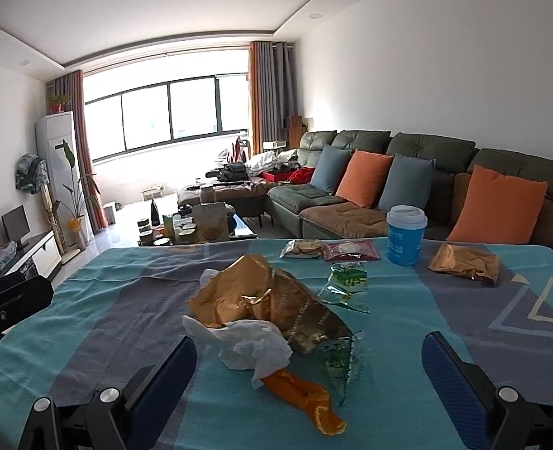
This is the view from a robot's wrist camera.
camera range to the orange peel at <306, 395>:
0.177 meters
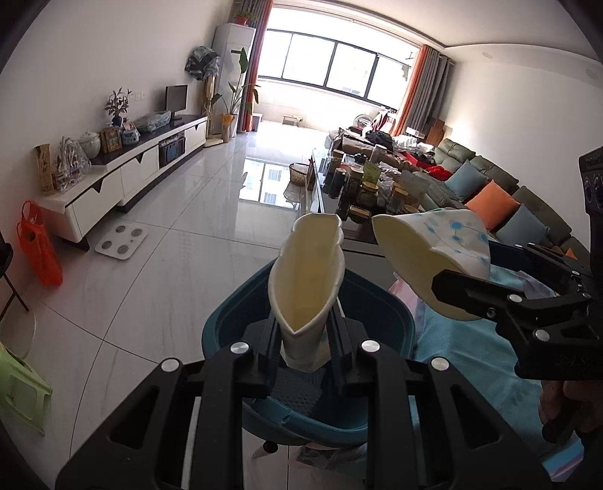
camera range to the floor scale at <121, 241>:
1.053 meters
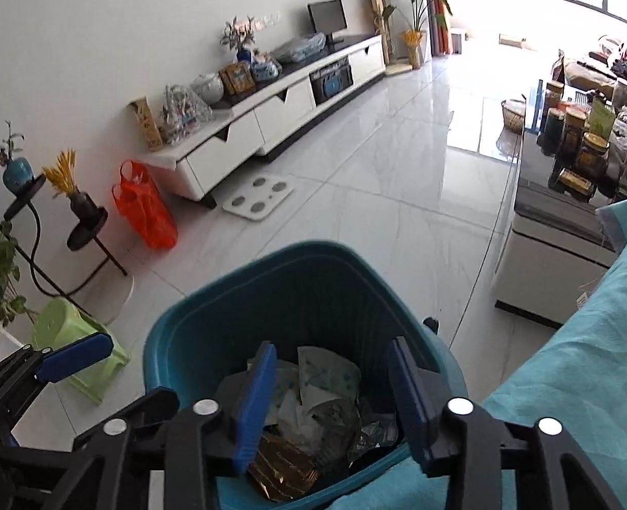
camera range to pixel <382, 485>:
0.105 meters
